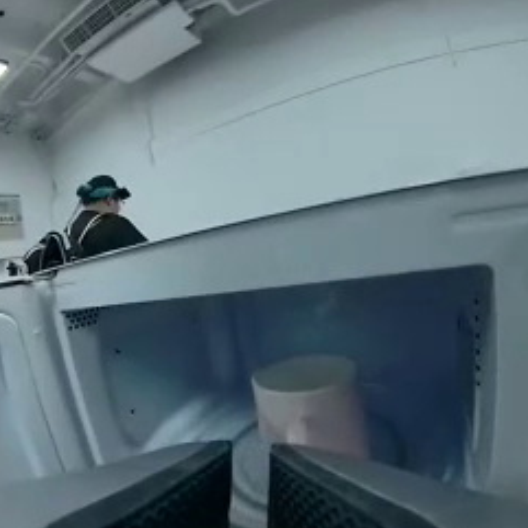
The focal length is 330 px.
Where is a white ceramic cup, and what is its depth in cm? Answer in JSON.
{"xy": [305, 397], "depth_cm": 20.6}
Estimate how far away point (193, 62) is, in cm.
256.0
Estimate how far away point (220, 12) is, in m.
2.224
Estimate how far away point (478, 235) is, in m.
0.106
